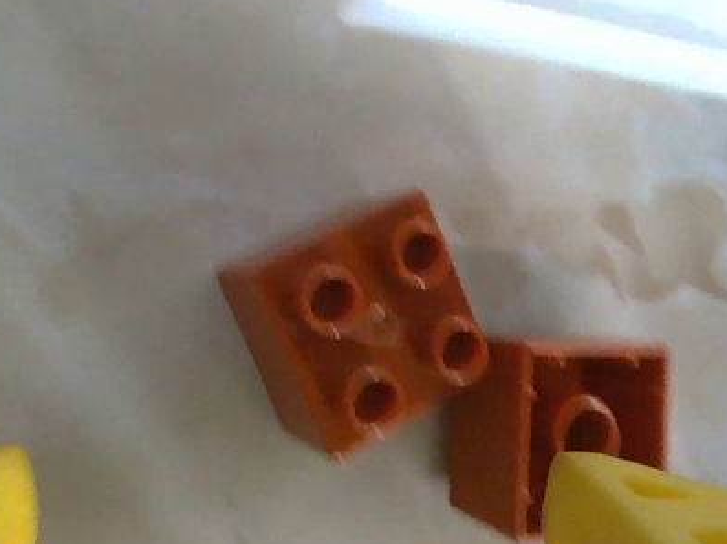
finger-to-orange lego at (359, 328) gap (mm): 26
fingertip-to-orange-brown lego brick at (550, 396) lateral offset (mm): right 43
forward distance from the fingertips along the tool axis to the orange-brown lego brick at (550, 396) (mm): 26
